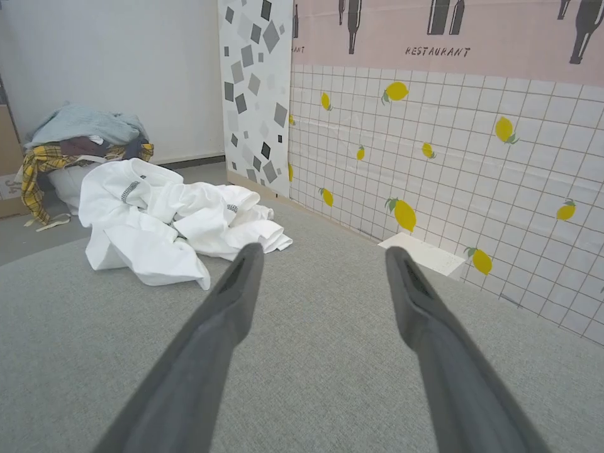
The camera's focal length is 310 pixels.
Along the optical axis, the surface at x=299, y=36 is offset behind the surface at x=573, y=87 by 49.2 cm.
The distance from the camera to the surface at x=421, y=402 is 23.9 cm.
The depth of the surface at x=60, y=193 exceeds that of the surface at x=336, y=368 by 107.5 cm.
